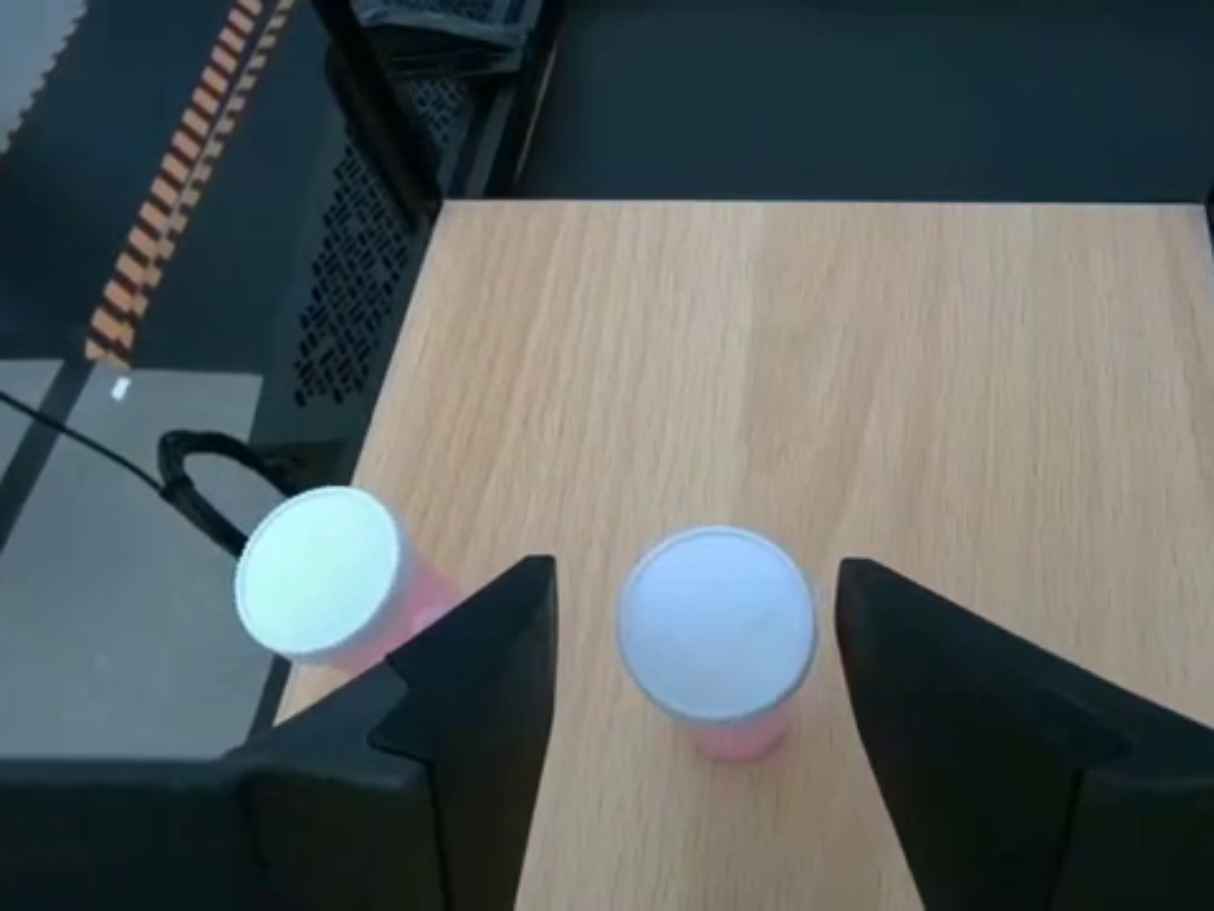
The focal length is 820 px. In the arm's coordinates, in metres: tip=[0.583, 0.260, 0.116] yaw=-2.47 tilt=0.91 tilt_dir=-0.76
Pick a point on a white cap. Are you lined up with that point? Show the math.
White cap: pixel (719, 641)
Going straight down, the gripper lands at: (696, 607)
Error right in the picture ~ 0.003 m
Error up in the picture ~ -0.006 m
Picture right, in the arm's axes = (cos(yaw), sin(yaw)) = (cos(-2.47), sin(-2.47)) = (-0.783, -0.622)
Picture up, in the arm's axes = (-sin(yaw), cos(yaw)) = (0.622, -0.783)
Move = error right * picture right + error up * picture up = 0.003 * (-0.783, -0.622) + (-0.006) * (0.622, -0.783) = (-0.006, 0.003) m
New position = tip + move = (0.583, 0.260) + (-0.006, 0.003) = (0.577, 0.263) m
Distance to move = sqrt((-0.006)**2 + 0.003**2) = 0.007 m
Lined up (within 0.02 m)? 0.007 < 0.02, so yes
